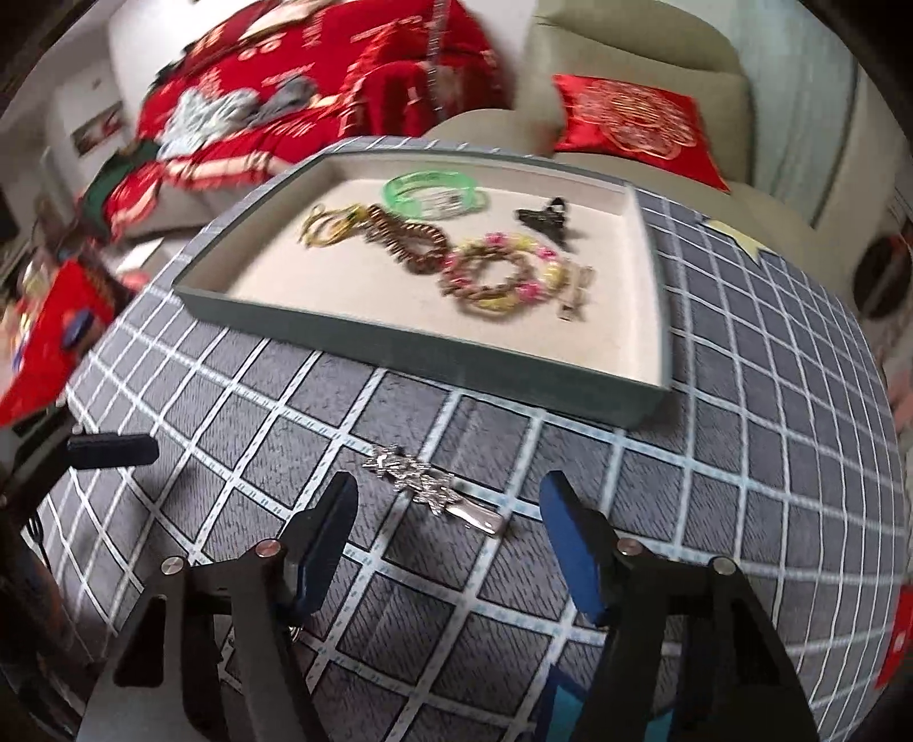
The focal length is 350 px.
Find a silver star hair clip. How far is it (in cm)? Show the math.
Position in the image: (429, 485)
Endpoints: (426, 504), (445, 474)
Span in the image = √((445 - 426)² + (504 - 474)²) = 36 px
Actual span ≈ 1.4 cm
Distance = focal length × actual span / span in the image = 350 × 1.4 / 36 = 13.6 cm
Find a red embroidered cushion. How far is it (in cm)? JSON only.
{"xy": [645, 124], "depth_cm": 52.6}
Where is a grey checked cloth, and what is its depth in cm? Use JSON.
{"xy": [435, 634], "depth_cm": 10.6}
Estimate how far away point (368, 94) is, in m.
0.599
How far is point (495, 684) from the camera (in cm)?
9.4
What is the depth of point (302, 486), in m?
0.139
